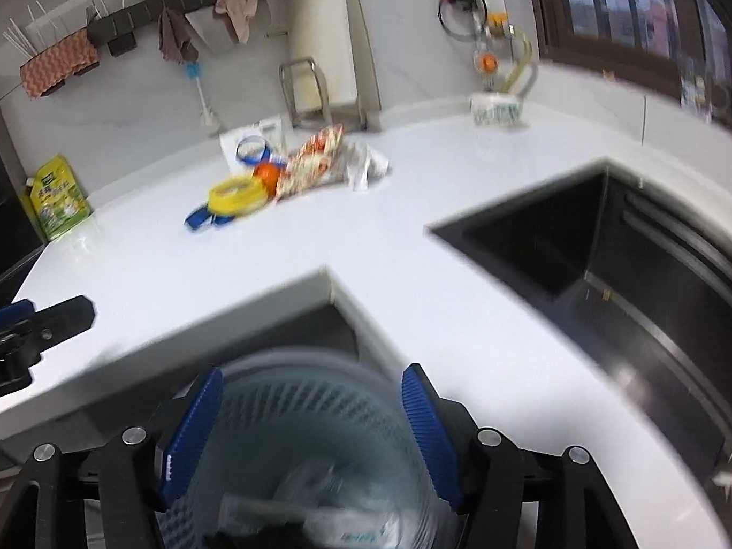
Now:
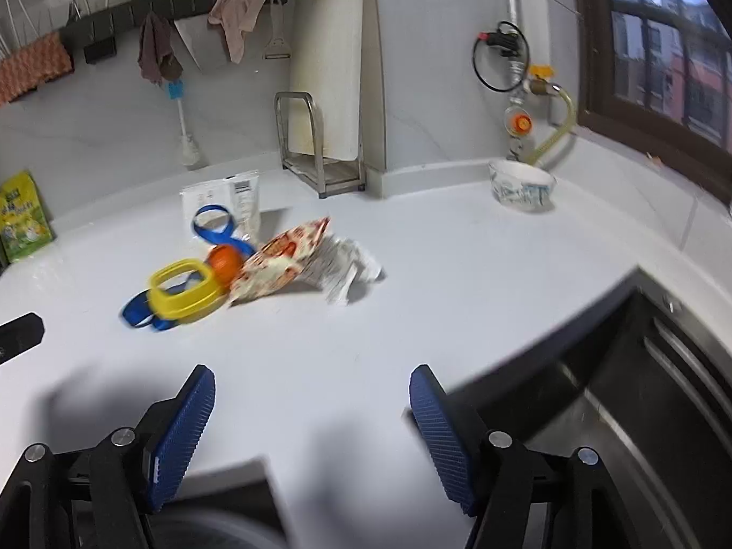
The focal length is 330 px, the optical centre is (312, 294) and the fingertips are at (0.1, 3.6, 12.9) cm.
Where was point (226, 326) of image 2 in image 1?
[275, 216]
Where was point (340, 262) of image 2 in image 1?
[358, 154]
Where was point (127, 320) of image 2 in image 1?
[190, 225]
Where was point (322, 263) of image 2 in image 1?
[344, 159]
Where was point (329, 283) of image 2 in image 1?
[352, 173]
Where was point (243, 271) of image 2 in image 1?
[285, 171]
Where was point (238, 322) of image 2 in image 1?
[285, 211]
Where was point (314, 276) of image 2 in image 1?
[340, 169]
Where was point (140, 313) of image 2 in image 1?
[202, 217]
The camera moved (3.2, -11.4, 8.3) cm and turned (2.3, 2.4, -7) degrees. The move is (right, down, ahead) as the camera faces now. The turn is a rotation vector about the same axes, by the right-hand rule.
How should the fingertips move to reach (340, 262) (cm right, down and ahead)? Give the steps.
Same point in image 1: (358, 154)
Lens distortion: too large to triangulate
Depth by eye ~ 28.6 cm
Right of the camera = (x - centre x) * depth / focal length = (340 - 312) * 28.6 / 330 = 2.4 cm
Down from the camera = (y - centre y) * depth / focal length = (262 - 294) * 28.6 / 330 = -2.8 cm
Offset = (right, down, depth) - fingertips = (2.4, -2.8, 28.6) - (0.1, 3.6, 12.9) = (2.3, -6.4, 15.7) cm
Between the fingers? no
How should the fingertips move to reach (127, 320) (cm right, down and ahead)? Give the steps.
Same point in image 1: (190, 225)
Lens distortion: too large to triangulate
Depth by eye ~ 29.7 cm
Right of the camera ~ -18.8 cm
Down from the camera ~ 2.7 cm
Offset = (right, down, depth) - fingertips = (-18.8, 2.7, 29.7) - (0.1, 3.6, 12.9) = (-18.9, -0.9, 16.8) cm
Between the fingers? no
